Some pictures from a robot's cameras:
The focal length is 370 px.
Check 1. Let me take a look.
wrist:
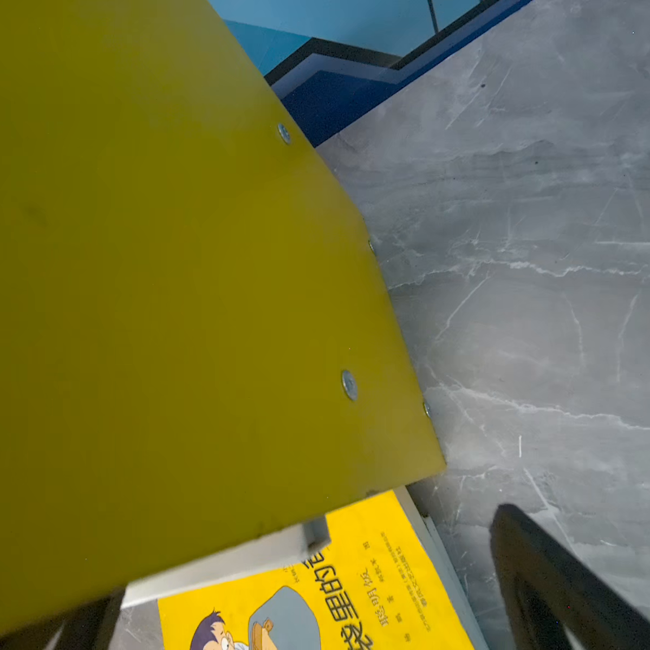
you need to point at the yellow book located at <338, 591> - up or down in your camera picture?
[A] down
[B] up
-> [A] down
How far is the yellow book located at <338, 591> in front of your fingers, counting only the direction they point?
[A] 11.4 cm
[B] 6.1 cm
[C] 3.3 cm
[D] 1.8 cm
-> [B] 6.1 cm
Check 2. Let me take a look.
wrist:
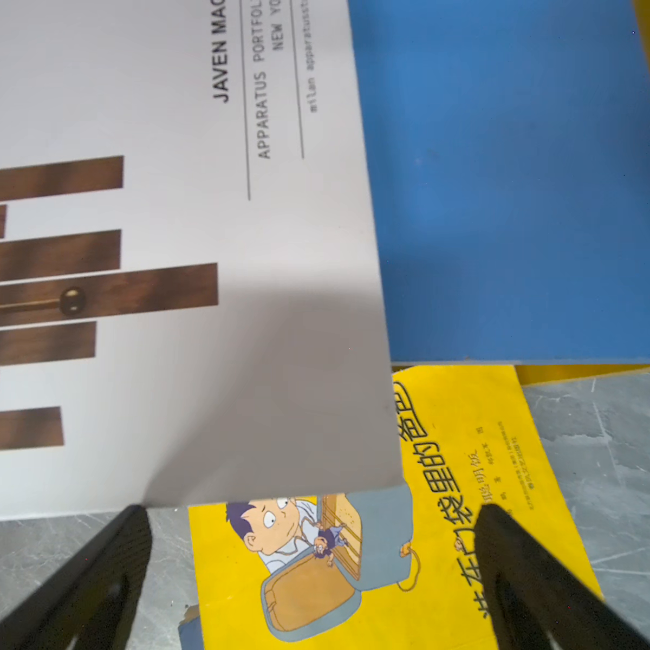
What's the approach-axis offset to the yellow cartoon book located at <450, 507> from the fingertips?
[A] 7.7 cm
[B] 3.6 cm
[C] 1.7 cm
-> [A] 7.7 cm
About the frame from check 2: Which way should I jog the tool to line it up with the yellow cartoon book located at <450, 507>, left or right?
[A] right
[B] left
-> [A] right
